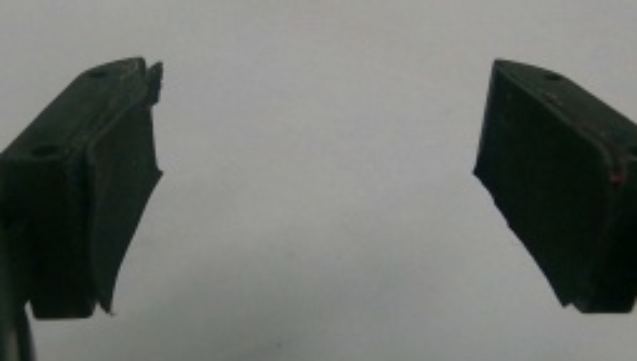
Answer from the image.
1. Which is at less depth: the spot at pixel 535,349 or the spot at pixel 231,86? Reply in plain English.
The spot at pixel 535,349 is closer to the camera.
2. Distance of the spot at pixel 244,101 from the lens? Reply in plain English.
That's 181 mm.
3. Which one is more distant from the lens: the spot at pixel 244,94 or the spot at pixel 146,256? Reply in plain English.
The farther one is the spot at pixel 244,94.
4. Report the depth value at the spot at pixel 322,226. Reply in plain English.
It's 155 mm away.
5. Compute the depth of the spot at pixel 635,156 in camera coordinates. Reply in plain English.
About 79 mm.
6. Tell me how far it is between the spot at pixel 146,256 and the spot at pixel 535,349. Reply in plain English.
Roughly 101 mm.
